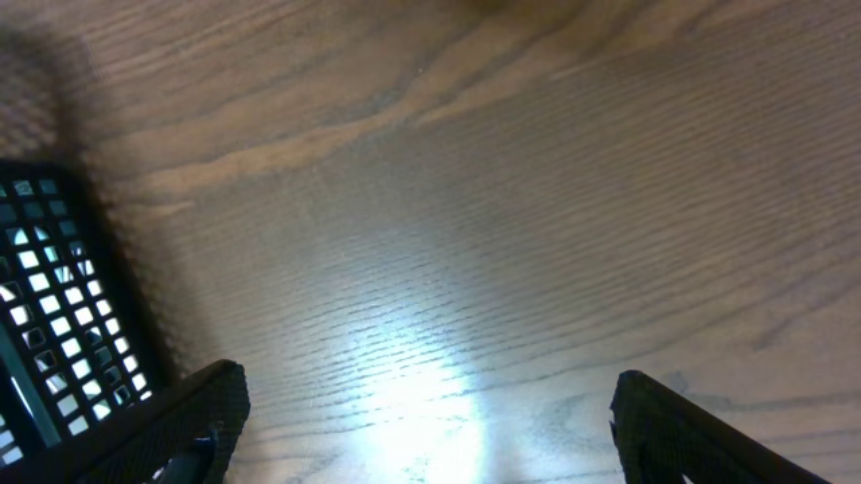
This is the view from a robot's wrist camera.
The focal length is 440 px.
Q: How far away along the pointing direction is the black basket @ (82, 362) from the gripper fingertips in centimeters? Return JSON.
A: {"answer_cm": 10.5}
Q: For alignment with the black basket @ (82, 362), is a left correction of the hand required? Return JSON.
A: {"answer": true}
